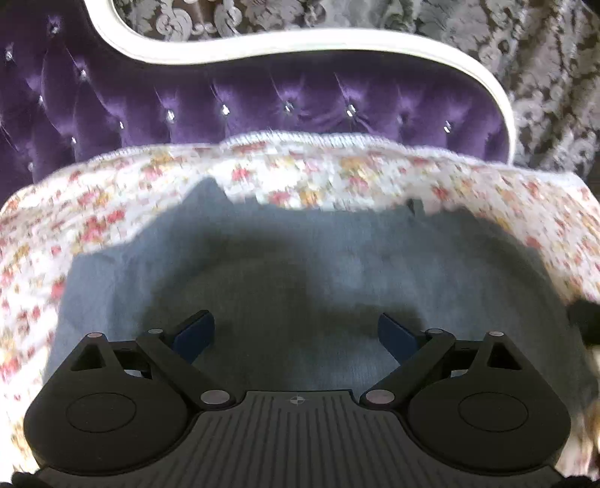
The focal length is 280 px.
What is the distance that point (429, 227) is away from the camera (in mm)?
236

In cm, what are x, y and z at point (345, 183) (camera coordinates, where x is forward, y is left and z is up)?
(29.2, -5.3, 7.3)

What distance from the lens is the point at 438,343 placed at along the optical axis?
0.277 ft

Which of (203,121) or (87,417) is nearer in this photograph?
(87,417)

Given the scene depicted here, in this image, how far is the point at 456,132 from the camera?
0.39 m

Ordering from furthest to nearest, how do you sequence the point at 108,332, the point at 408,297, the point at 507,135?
the point at 507,135 > the point at 408,297 > the point at 108,332

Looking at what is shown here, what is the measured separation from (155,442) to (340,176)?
0.976 ft

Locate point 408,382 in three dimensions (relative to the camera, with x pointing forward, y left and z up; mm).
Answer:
(65, -30, -35)

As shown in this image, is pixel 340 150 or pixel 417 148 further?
pixel 417 148

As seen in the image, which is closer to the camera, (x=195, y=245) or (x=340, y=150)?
(x=195, y=245)

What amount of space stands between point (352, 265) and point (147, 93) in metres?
0.39

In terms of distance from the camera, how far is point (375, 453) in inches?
1.66

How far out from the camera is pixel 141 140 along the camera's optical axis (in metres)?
0.37

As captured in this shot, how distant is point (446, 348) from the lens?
80mm

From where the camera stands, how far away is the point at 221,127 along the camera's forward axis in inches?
15.10

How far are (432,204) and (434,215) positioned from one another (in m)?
0.03

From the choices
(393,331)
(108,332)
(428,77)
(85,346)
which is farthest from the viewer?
(428,77)

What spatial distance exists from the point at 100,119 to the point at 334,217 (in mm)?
401

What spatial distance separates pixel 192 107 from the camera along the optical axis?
14.24 inches

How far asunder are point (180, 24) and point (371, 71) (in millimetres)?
309

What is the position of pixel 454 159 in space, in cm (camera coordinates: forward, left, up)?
(37.0, -24.7, 14.3)

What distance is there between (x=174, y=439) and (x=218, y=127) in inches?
16.42

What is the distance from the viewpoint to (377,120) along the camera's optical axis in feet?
1.25
